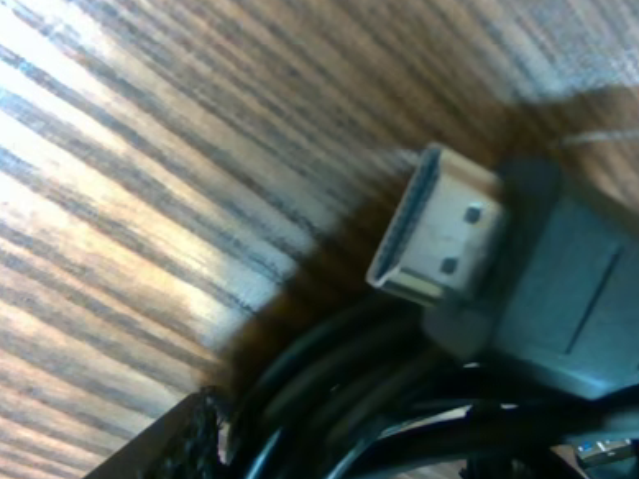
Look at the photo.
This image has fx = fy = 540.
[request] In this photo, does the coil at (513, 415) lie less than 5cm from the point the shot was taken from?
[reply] Nope
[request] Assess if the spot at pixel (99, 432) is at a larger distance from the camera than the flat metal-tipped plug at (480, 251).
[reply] Yep
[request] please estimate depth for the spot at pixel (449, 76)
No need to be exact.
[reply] Approx. 7cm
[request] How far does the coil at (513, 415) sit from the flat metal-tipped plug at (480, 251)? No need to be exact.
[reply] Approx. 3cm
